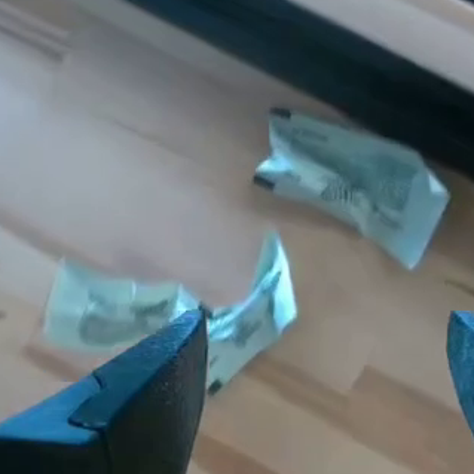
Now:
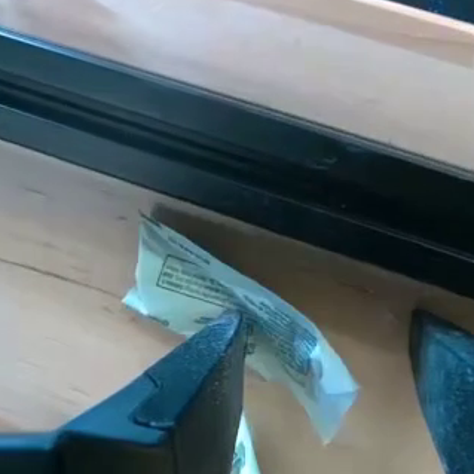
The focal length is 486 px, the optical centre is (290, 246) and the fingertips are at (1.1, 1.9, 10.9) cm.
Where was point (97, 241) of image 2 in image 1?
[233, 130]
